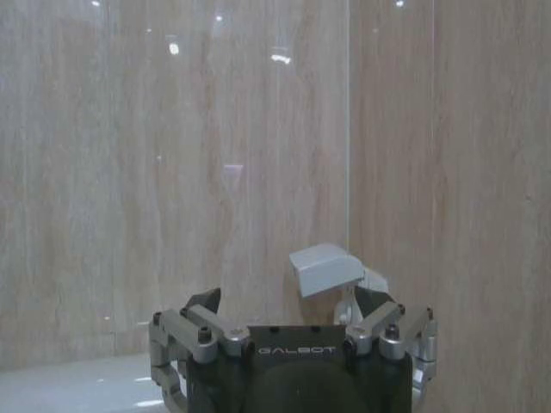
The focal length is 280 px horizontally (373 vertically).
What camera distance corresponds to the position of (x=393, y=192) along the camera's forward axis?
423 mm

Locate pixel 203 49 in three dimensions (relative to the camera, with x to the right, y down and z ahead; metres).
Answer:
(-0.141, -0.231, 0.532)

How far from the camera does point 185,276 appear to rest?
513mm

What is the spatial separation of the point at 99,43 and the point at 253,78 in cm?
28.0

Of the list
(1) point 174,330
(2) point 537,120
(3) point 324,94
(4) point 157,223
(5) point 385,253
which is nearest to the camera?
(1) point 174,330

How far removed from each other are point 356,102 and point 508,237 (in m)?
0.348

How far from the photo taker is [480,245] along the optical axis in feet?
0.911

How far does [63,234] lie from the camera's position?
0.481 meters

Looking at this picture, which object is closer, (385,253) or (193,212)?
(385,253)

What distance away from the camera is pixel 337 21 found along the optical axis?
585mm

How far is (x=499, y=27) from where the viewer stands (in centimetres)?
26.1

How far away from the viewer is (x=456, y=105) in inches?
12.16

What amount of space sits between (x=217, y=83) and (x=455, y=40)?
388 mm

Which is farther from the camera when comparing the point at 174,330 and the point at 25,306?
the point at 25,306

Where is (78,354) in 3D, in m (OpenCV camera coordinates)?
(-0.345, 0.187, 0.481)

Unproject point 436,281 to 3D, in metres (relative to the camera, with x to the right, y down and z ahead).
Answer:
(0.193, 0.065, 0.337)

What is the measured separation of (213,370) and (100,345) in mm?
480

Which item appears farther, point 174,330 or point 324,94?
point 324,94

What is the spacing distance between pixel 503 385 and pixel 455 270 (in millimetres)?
90

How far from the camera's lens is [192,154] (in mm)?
521

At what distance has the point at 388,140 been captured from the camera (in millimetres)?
437

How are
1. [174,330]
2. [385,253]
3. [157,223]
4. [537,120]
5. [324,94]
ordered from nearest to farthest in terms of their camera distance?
[174,330] → [537,120] → [385,253] → [157,223] → [324,94]

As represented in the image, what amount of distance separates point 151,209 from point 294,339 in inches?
17.38
